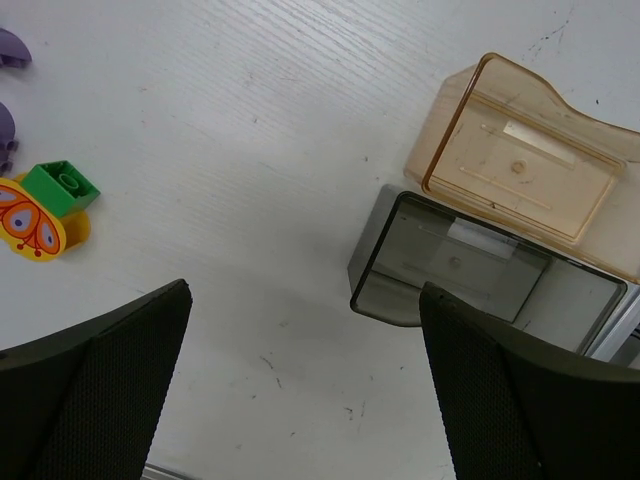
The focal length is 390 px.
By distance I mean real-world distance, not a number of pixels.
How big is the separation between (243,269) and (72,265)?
131 mm

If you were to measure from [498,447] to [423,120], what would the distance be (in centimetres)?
23.2

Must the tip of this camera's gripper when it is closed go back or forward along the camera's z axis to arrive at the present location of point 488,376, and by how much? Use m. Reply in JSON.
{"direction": "back", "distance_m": 0.059}

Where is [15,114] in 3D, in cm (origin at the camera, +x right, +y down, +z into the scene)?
(-20.9, -9.0, 26.5)

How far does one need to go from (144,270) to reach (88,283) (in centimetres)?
4.6

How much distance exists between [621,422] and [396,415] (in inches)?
12.53

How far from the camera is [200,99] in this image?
0.27 meters

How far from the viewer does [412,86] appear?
0.27 m

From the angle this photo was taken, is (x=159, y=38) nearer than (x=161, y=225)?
Yes

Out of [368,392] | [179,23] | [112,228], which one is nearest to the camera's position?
[179,23]

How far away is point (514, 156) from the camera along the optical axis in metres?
0.28

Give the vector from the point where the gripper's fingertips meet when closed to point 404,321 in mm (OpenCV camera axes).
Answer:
(61, 32, 104)

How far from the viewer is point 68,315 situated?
0.31 m

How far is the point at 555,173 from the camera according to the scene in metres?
0.28

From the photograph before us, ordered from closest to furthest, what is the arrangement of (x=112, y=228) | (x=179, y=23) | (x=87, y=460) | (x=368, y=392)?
1. (x=87, y=460)
2. (x=179, y=23)
3. (x=112, y=228)
4. (x=368, y=392)

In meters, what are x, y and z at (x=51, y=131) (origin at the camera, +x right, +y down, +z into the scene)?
(-0.187, -0.079, 0.269)

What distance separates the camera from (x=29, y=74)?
0.848 ft

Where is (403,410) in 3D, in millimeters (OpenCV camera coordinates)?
(73, 145, 344)

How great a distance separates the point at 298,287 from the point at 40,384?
239mm

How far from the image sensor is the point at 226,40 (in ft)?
0.84

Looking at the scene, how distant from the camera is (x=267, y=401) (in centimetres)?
33.8

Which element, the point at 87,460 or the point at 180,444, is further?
the point at 180,444

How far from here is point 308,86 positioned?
0.27 meters

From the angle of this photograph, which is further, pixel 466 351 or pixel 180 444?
pixel 180 444

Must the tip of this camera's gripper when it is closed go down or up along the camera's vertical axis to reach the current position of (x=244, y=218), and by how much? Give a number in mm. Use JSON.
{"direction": "up", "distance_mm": 37}

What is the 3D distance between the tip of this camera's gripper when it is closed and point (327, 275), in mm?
156
